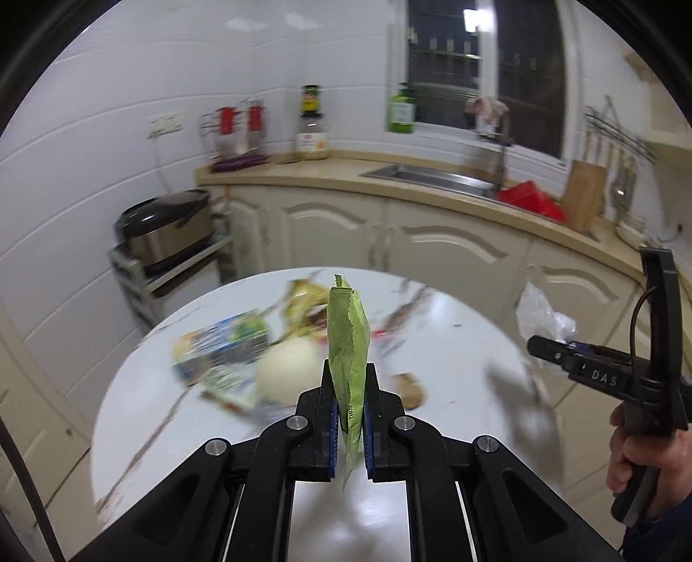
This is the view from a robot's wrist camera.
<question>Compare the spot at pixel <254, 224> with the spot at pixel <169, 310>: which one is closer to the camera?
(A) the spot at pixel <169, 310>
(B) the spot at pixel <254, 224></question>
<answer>(A)</answer>
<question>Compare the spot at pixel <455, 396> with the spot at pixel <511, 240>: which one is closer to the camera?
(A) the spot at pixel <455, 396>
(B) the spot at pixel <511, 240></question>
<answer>(A)</answer>
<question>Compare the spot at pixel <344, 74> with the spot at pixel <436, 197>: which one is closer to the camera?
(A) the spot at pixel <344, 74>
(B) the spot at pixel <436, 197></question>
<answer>(B)</answer>
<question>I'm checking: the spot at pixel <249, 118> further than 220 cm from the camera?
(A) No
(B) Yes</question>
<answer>(A)</answer>
